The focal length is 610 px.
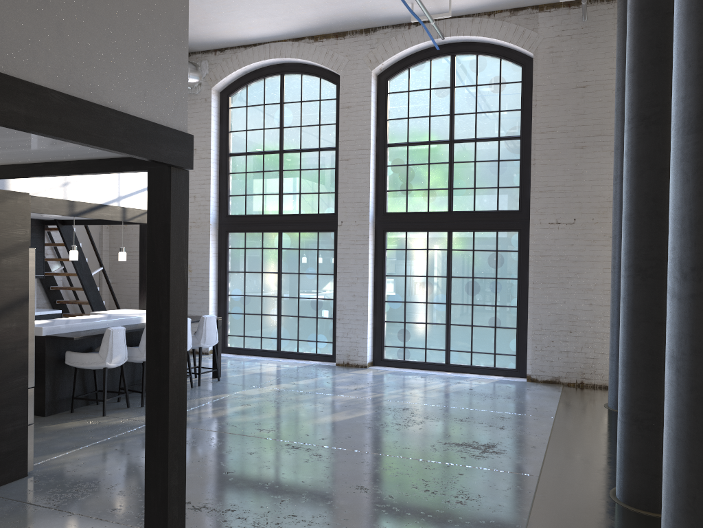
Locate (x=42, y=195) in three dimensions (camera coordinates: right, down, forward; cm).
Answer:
(-359, -90, 706)

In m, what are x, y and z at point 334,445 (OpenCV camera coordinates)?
(-0.16, 1.59, 5.64)

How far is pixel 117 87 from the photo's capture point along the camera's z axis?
9.52 feet

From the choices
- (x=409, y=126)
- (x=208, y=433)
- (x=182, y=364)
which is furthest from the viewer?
(x=409, y=126)

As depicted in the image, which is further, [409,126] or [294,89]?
[294,89]

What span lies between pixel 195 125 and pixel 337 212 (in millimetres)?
3136

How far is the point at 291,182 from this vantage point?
10.6 m

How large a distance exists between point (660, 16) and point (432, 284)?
5.93 meters

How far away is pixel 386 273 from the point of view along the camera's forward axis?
9.98m

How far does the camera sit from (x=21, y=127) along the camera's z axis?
240cm

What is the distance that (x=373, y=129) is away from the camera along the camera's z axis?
9.80 m

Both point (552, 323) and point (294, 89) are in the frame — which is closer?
point (552, 323)

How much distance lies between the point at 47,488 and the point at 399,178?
6.92 metres

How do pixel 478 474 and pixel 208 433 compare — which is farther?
pixel 208 433

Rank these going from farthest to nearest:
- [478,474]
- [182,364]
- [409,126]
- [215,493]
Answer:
1. [409,126]
2. [478,474]
3. [215,493]
4. [182,364]

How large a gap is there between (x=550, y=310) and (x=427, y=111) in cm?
364

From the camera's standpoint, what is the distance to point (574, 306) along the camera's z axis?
860cm

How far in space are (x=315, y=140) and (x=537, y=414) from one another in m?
5.90

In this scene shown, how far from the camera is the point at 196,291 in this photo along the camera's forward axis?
11.0 m

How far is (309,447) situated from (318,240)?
17.4 ft

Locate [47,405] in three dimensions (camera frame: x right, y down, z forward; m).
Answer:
(-3.24, 1.41, 6.50)

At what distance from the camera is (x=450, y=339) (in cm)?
959

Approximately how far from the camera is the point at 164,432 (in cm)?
330
